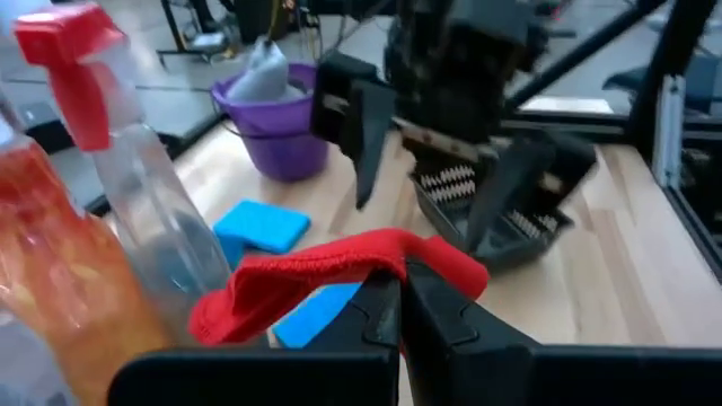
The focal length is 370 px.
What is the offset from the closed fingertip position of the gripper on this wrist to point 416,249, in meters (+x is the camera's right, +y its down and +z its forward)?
(0.006, -0.005, 0.005)

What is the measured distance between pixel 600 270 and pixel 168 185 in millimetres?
406

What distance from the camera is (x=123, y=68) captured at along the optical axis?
0.651ft

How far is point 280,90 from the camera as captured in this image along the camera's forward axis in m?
0.50

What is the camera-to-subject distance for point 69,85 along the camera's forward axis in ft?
0.53

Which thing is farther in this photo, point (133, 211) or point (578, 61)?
point (578, 61)

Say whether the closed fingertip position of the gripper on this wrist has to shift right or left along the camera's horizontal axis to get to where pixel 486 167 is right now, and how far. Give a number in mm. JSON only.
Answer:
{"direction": "right", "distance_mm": 73}

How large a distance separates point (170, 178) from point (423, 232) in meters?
0.29

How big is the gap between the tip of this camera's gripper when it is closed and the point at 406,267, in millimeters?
14

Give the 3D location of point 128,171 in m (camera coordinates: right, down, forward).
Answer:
(-0.138, -0.020, 0.212)

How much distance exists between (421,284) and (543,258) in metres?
0.36

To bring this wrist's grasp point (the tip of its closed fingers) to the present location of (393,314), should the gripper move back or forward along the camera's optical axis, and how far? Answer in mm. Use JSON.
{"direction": "back", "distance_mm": 39}

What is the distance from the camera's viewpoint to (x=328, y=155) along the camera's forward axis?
1.953ft

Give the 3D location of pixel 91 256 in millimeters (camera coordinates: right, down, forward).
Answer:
(-161, 30, 214)

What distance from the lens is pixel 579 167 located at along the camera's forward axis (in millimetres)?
225

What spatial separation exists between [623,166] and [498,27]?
1.459 feet

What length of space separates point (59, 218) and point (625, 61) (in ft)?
2.36

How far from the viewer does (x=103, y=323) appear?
0.669 feet

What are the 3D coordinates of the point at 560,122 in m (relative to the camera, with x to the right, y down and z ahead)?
(0.324, -0.139, 0.600)

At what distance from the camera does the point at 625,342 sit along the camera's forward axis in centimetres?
31.2

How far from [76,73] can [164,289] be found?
0.14 metres

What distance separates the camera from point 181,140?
62.6cm

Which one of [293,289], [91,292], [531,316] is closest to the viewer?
[293,289]

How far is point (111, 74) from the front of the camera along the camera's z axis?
186 mm

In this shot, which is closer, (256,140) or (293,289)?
(293,289)

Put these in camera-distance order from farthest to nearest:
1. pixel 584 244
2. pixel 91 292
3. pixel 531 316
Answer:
pixel 584 244, pixel 531 316, pixel 91 292

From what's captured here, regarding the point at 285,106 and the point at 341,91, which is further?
the point at 285,106
